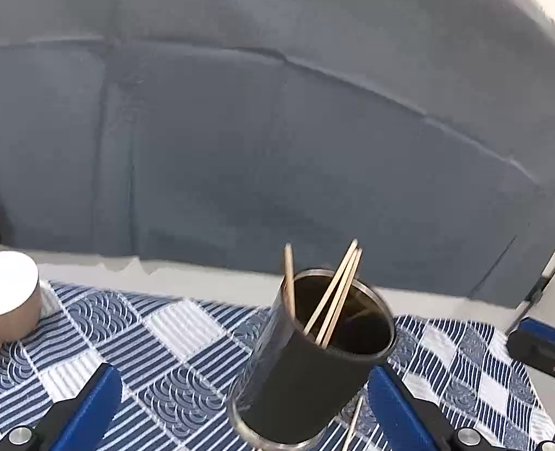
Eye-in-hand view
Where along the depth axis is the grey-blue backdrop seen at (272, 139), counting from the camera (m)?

about 0.410 metres

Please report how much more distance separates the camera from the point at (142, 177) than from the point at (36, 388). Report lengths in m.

about 0.154 metres

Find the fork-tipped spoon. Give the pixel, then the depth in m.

can't see any fork-tipped spoon

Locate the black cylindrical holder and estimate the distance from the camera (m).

(314, 363), 0.225 metres

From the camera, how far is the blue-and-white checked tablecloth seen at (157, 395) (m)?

about 0.301 metres

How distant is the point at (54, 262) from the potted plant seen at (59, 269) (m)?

no potted plant visible

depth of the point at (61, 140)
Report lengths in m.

about 0.353 metres

